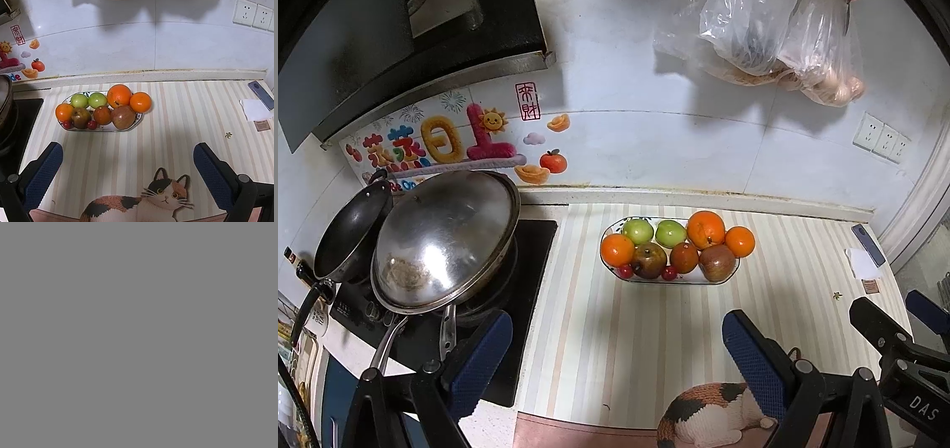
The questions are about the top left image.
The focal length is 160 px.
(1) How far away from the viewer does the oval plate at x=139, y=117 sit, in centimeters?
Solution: Its depth is about 46.8cm.
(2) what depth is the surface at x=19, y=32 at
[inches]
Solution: The depth is 15.4in.
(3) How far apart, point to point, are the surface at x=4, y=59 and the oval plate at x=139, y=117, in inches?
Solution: My estimate is 23.1in.
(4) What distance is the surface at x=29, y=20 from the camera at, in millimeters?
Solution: Close to 364mm.
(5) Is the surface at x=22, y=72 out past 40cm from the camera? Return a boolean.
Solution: true
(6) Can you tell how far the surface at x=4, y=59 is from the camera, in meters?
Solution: Somewhere near 0.465m.
